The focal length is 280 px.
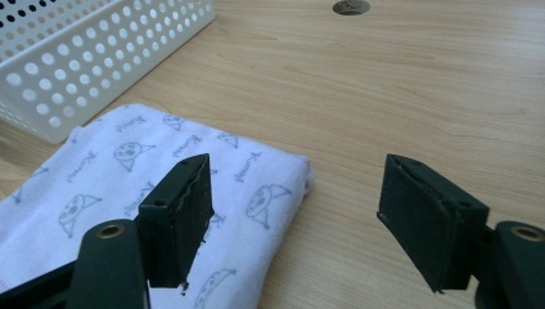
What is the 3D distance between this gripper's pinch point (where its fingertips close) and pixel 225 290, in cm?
6.4

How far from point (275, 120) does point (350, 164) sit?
0.08 meters

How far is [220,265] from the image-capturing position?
14.2 cm

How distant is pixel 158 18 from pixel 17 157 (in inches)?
7.77

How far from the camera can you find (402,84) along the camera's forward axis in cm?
26.0

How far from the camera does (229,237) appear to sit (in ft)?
0.51

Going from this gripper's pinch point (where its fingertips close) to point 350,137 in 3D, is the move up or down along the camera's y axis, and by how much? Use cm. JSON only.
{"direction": "up", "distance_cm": 2.0}

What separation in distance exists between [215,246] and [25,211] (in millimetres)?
138

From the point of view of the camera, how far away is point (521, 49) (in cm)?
27.1

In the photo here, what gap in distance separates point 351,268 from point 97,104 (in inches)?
11.00

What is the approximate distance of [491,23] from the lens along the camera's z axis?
30.7 cm

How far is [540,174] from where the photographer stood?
0.19 metres

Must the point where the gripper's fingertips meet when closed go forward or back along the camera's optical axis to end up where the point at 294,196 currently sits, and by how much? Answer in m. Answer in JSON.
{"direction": "forward", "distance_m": 0.049}

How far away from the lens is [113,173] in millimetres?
194

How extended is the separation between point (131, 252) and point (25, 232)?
0.583ft

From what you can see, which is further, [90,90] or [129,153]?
[90,90]

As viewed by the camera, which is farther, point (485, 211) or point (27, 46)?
point (27, 46)

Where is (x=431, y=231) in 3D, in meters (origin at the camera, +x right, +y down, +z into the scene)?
(0.042, 0.020, 0.074)

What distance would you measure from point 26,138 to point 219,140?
21.7cm

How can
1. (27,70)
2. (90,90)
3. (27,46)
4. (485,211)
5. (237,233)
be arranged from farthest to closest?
(27,46) > (90,90) > (27,70) > (237,233) > (485,211)

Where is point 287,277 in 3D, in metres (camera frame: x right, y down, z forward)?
(0.009, 0.072, 0.164)

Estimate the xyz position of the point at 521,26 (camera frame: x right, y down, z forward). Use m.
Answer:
(0.265, -0.136, 0.296)

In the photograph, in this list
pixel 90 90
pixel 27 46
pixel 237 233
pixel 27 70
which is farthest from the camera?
pixel 27 46

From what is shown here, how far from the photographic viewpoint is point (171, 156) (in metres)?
0.20

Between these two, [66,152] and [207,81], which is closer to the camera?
[66,152]

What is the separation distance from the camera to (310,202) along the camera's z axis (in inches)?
7.62

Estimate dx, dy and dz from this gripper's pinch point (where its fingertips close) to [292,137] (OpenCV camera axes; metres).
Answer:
(0.008, -0.021, 0.122)
